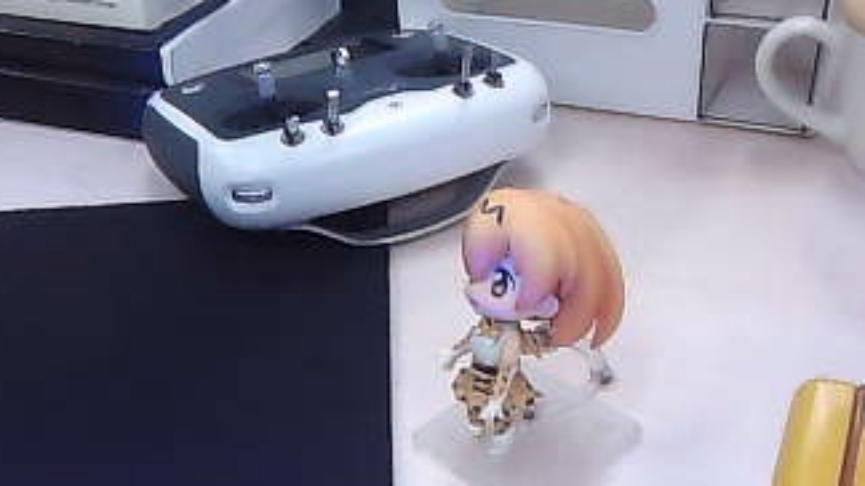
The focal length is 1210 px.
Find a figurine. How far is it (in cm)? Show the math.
Position in the image: (545, 292)
Endpoints: (520, 420), (555, 193)
Span in the image = sqrt((555 - 520)**2 + (420 - 193)**2) = 230 px
True span ~ 7.8 cm
Depth = focal length * true span / span in the image = 1210 * 7.8 / 230 = 41.0 cm
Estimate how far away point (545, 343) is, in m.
0.401
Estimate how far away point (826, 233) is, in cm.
55.2
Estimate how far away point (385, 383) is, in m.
0.473
